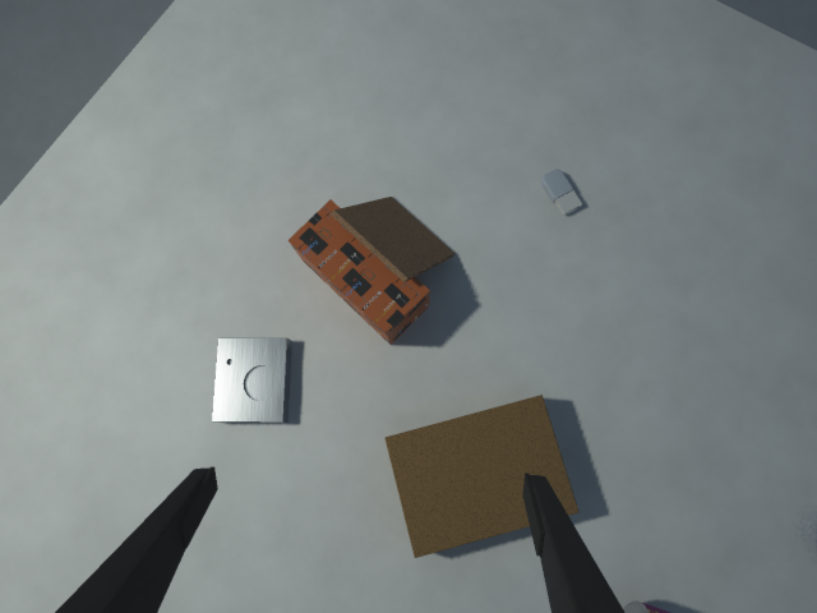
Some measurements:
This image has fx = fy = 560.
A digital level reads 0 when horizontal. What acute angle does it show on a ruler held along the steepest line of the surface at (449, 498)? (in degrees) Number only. 0
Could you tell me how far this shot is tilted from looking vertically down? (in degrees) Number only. 12
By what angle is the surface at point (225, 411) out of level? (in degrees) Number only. 0
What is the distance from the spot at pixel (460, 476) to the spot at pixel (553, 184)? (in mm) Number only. 301
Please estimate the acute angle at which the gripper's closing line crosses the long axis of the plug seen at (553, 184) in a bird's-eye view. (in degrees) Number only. 61
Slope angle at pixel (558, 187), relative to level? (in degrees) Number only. 1
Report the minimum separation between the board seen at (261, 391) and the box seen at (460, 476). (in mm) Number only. 96
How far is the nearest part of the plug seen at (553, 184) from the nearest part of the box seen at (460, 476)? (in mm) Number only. 185
